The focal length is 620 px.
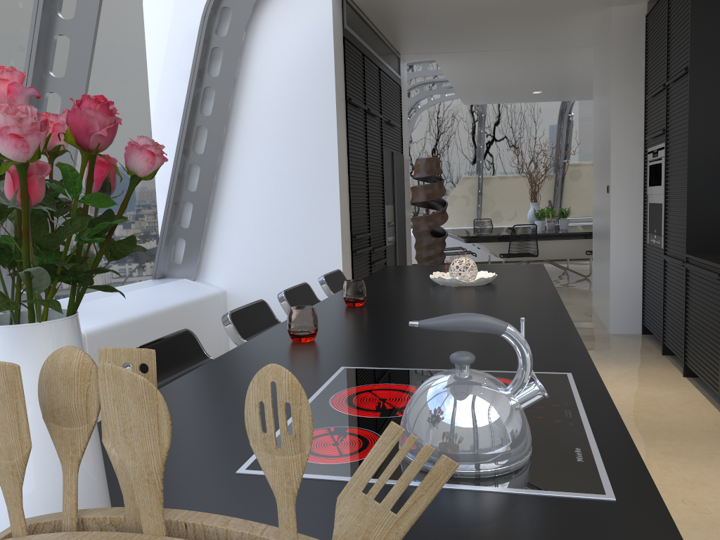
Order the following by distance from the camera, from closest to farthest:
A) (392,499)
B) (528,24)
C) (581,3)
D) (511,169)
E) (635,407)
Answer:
(392,499), (635,407), (581,3), (528,24), (511,169)

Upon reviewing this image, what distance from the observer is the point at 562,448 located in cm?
103

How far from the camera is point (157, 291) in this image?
4.45m

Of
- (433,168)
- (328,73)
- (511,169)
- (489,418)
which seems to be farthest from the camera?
(511,169)

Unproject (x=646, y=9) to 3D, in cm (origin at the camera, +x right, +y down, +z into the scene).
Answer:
(247, -225, 538)

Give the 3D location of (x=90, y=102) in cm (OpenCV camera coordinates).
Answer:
(-31, -19, 71)

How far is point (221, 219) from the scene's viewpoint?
4930 mm

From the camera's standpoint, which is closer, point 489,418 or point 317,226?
point 489,418

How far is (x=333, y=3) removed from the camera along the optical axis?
4548 mm

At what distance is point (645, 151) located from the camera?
216 inches

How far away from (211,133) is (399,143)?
261 cm

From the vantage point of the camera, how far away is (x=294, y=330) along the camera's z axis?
1.89 m

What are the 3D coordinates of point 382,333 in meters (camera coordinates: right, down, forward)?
(0.07, 0.20, 2.00)

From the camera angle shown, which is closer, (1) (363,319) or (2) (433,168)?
(1) (363,319)

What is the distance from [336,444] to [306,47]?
4.03 metres

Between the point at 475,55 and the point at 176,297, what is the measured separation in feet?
15.0

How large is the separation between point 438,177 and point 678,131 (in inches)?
152

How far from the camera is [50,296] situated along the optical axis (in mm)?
759

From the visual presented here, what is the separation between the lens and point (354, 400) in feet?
4.34

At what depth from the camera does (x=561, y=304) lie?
241 centimetres

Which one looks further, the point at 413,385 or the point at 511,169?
the point at 511,169

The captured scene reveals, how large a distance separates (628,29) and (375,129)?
236cm

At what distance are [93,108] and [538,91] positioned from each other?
9737 mm
